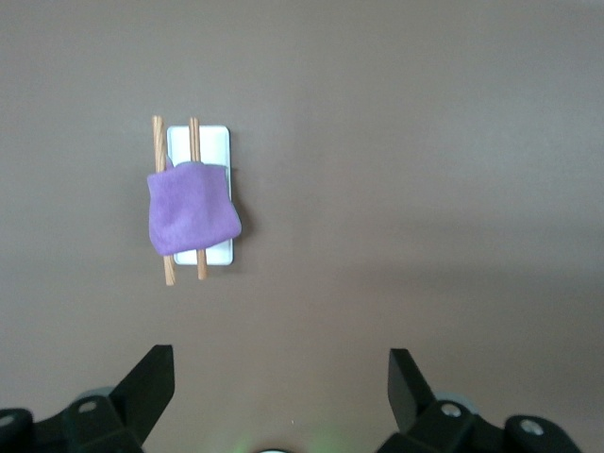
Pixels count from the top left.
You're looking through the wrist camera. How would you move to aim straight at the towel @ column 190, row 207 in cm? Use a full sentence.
Depth aside, aligning with the towel @ column 190, row 207 needs a move of 15.6 cm to the left and 6.4 cm up.
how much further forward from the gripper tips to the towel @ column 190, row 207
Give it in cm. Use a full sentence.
The forward offset of the towel @ column 190, row 207 from the gripper's fingertips along the approach axis is 36.9 cm.
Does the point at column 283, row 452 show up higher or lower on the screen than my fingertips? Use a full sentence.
The point at column 283, row 452 is lower in the shot.
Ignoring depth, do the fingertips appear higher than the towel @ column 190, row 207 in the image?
No.
